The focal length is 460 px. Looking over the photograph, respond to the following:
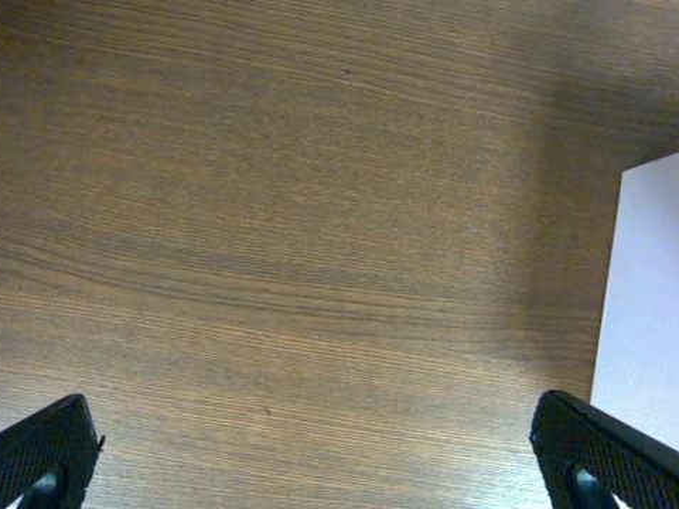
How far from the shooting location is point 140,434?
0.985 feet

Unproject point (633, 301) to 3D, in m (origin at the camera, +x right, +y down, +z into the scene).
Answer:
(0.189, 0.031, 0.302)

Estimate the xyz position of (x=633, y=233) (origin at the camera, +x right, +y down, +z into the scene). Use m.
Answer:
(0.197, -0.014, 0.314)

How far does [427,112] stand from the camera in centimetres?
33.3

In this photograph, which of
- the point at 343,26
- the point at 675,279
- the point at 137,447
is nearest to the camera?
the point at 675,279

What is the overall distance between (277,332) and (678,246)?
0.250 meters

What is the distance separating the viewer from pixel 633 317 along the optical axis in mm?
300

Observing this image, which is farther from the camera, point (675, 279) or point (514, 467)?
point (514, 467)

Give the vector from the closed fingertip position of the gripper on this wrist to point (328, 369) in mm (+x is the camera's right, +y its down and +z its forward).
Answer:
(-3, 45, 218)

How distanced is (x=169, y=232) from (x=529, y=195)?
0.839 ft

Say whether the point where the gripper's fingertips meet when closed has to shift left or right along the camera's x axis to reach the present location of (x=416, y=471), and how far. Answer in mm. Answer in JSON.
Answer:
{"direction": "right", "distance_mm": 57}

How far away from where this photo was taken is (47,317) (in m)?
0.301

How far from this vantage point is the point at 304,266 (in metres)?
0.317

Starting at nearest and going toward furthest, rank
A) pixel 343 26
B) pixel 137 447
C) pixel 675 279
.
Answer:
pixel 675 279 < pixel 137 447 < pixel 343 26

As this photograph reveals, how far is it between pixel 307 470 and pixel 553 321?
0.199 m

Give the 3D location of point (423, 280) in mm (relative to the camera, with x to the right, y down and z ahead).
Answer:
(58, 18, 323)

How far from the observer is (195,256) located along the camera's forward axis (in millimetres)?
312

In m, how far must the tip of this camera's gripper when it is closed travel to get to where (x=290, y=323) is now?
0.221

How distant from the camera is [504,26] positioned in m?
0.342

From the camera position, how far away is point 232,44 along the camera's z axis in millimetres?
325

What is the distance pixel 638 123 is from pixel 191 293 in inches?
13.59

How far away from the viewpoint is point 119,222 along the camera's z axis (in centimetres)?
31.0

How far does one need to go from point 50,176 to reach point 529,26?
0.361 metres

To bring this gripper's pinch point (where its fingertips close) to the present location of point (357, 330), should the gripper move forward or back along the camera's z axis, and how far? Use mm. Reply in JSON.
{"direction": "forward", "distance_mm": 222}

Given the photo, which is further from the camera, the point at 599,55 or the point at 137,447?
the point at 599,55

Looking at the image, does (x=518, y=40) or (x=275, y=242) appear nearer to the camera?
(x=275, y=242)

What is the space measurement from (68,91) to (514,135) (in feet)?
1.046
